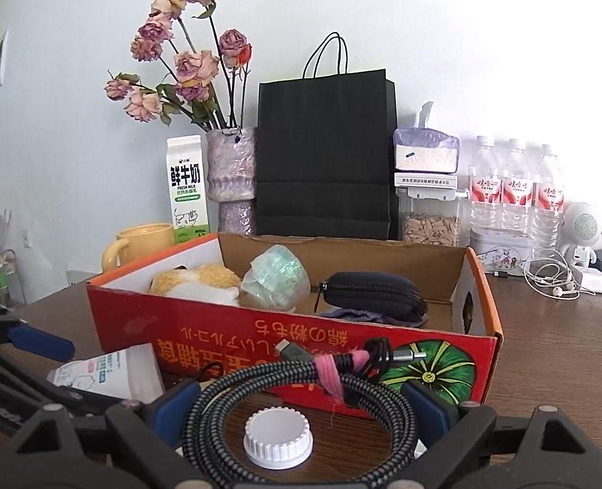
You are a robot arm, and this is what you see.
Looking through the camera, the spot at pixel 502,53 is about 542mm away.
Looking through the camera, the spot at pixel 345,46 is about 647mm away.
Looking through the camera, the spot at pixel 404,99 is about 643mm away.
